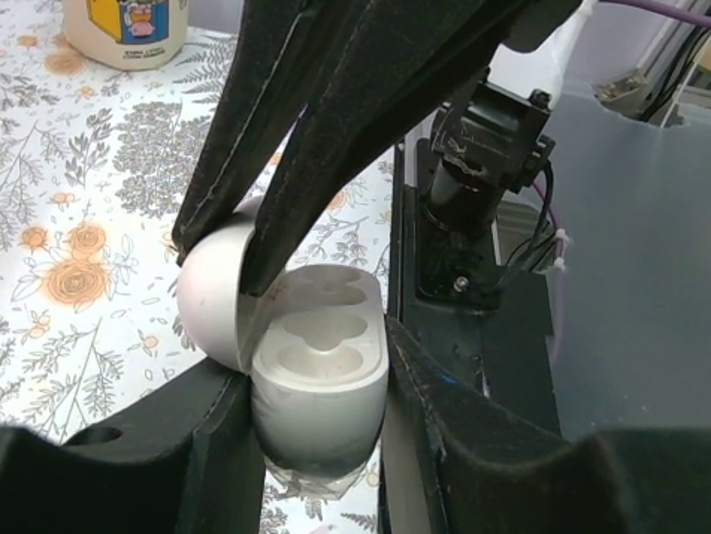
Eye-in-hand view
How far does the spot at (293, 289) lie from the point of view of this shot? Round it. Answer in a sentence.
The distance between the lens and the spot at (293, 289) is 12cm.
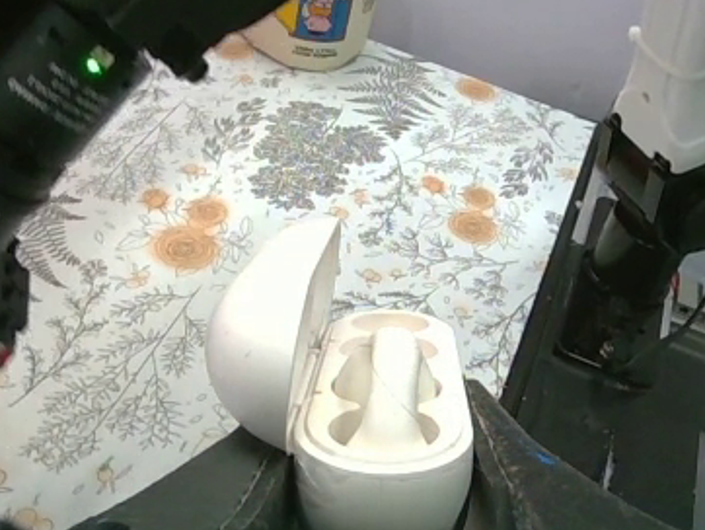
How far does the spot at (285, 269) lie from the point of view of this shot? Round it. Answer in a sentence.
The distance between the lens and the spot at (285, 269) is 10cm.
